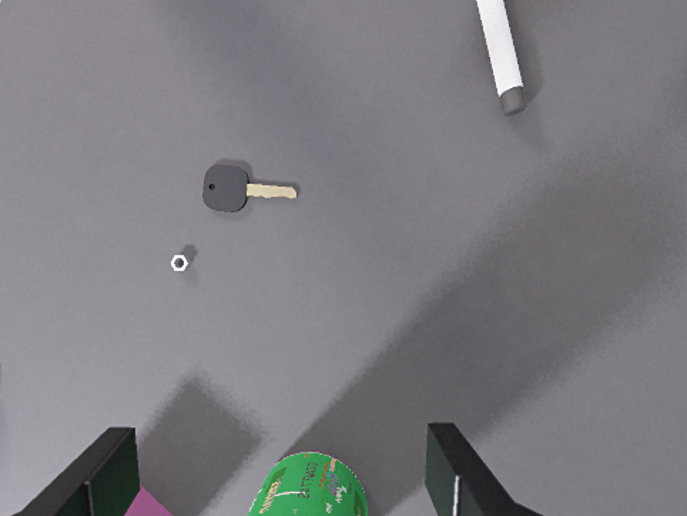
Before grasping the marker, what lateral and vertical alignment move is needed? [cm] right by 11.2 centimeters and up by 16.1 centimeters
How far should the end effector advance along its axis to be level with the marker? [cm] 10.4 centimeters
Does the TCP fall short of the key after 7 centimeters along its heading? yep
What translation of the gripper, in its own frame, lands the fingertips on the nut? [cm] left by 7.6 centimeters, up by 4.7 centimeters and forward by 12.7 centimeters
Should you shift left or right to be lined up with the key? left
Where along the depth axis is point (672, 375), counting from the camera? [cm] 20.6 centimeters
